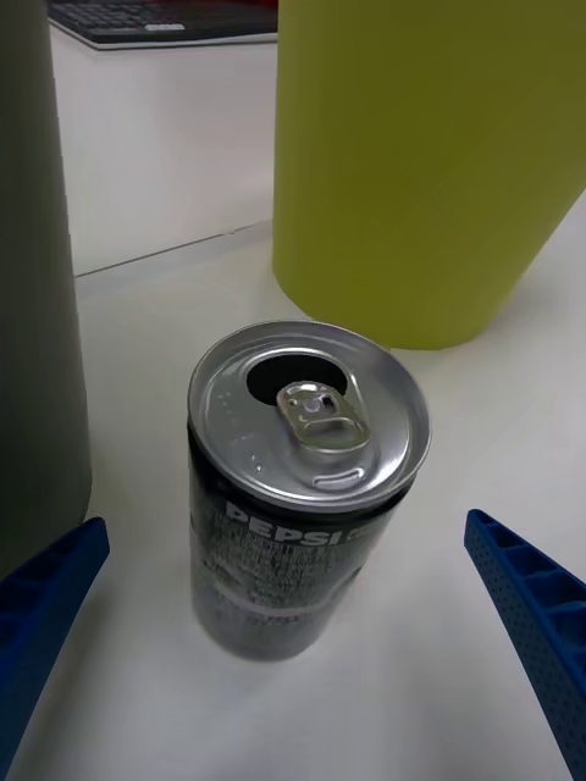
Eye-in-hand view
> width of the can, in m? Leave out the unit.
0.049
